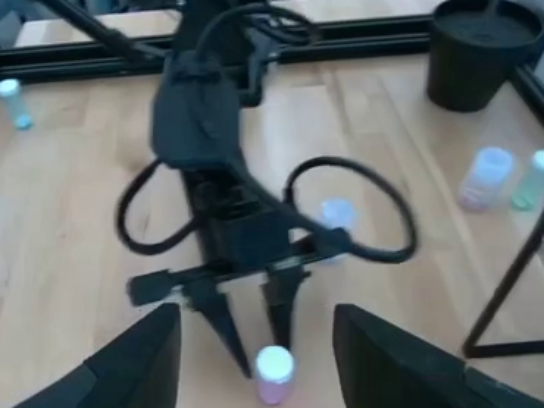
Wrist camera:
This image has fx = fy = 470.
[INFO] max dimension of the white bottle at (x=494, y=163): 6.9 cm.
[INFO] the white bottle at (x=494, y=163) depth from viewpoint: 45.8 cm.
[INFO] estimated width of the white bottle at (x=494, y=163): 3.5 cm.
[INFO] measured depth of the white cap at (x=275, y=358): 34.5 cm.
